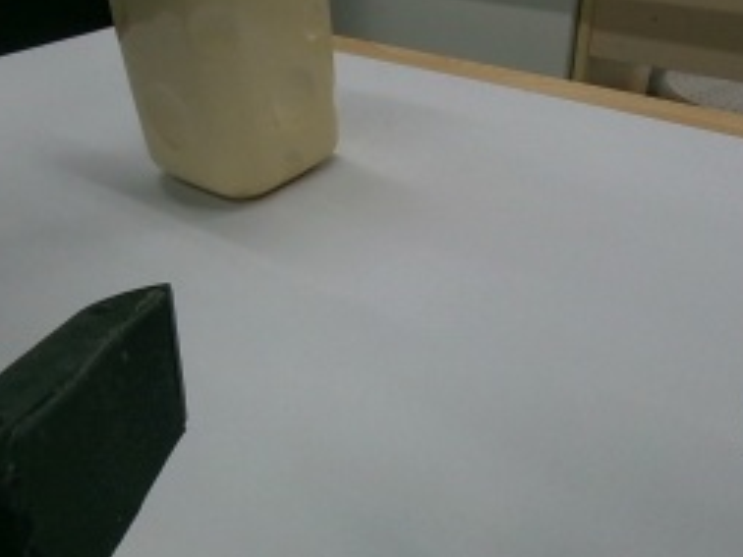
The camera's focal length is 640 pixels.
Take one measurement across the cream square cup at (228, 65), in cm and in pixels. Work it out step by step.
True span ≈ 9.8 cm
Edges: (127, 76), (332, 54)
Span in the image = √((332 − 127)² + (76 − 54)²) = 206 px
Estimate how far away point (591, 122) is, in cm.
39.6
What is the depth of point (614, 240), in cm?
28.4
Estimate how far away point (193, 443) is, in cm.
19.5
